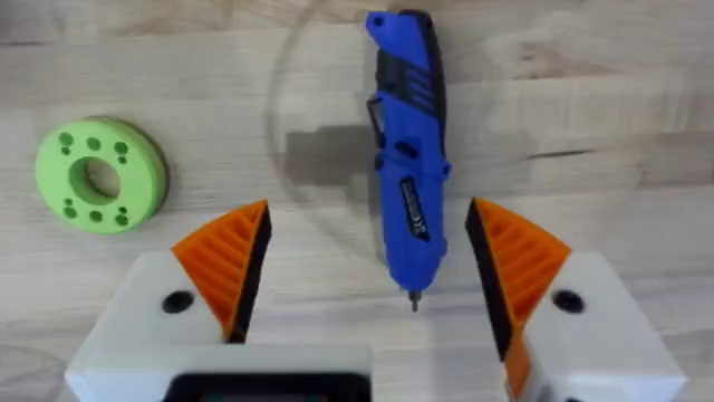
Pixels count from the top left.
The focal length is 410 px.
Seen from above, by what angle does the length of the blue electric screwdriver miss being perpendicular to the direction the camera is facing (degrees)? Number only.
84
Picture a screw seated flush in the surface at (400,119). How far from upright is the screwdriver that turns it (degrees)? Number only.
16
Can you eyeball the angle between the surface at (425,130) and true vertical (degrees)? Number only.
79
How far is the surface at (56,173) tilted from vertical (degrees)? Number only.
88
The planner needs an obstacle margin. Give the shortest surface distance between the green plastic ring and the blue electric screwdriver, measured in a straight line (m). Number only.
0.160
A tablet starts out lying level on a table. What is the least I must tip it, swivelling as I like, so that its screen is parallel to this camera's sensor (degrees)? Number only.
20
